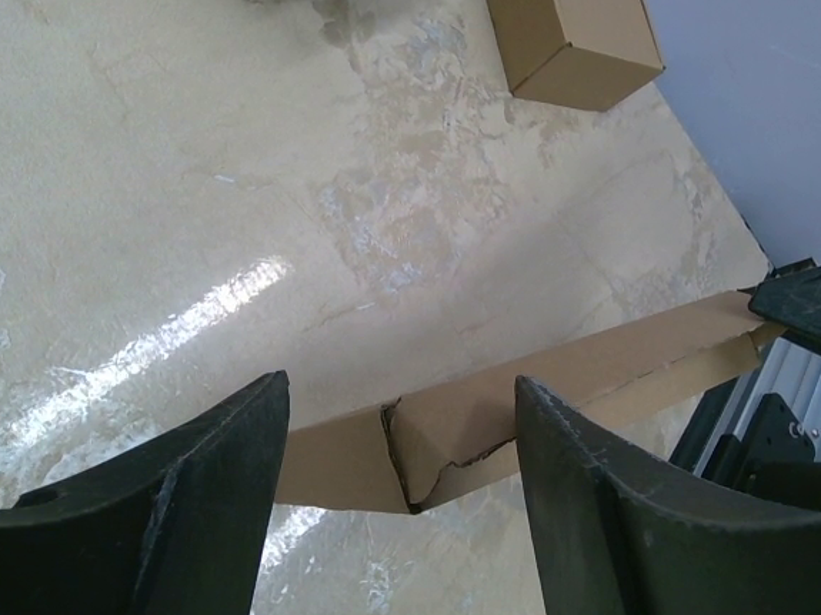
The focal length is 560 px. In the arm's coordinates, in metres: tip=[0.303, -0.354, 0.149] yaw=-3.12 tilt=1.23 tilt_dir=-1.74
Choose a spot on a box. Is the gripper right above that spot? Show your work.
Box: at (578, 47)
Where the gripper would land: (366, 399)
Gap right in the image ≈ 0.170 m
Gap up in the image ≈ 0.257 m
Image right, in the arm's axes = (cos(yaw), sin(yaw)) = (cos(-3.12), sin(-3.12)) = (-1.000, -0.022)
Image up, in the arm's axes = (-sin(yaw), cos(yaw)) = (0.022, -1.000)
Move = gap right × image right + gap up × image up = 0.170 × (-1.000, -0.022) + 0.257 × (0.022, -1.000) = (-0.164, -0.261) m
Goal = tip + move = (0.303, -0.354) + (-0.164, -0.261) = (0.139, -0.615) m
Distance to move = √((-0.164)² + (-0.261)²) = 0.308 m
Lined up (within 0.02 m)? 0.308 ≥ 0.02, so no
